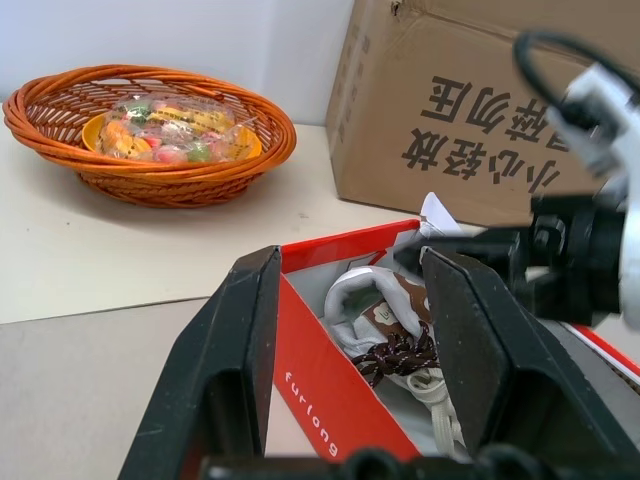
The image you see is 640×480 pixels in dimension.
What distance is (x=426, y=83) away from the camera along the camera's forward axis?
0.415 m

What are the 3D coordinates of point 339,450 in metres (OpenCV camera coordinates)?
(0.010, 0.114, 0.209)

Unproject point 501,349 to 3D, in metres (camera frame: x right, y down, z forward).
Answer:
(0.029, 0.018, 0.063)

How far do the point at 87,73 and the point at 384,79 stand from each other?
1.101ft

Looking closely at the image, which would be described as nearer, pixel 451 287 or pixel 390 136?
pixel 451 287

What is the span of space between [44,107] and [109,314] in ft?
0.863

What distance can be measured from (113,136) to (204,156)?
0.085 meters

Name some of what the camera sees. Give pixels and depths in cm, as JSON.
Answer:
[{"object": "box wall", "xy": [331, 389], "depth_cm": 20.5}]

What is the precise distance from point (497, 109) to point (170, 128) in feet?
1.163

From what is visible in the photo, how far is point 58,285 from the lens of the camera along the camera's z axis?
0.279 metres

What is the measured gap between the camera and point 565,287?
18.0 centimetres

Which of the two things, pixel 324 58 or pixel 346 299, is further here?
pixel 324 58

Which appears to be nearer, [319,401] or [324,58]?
[319,401]

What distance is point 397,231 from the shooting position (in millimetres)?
311

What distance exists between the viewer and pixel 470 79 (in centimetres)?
41.6

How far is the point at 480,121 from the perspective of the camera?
441mm

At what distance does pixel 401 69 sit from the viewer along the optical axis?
0.406m

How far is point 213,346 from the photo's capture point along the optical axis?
63mm
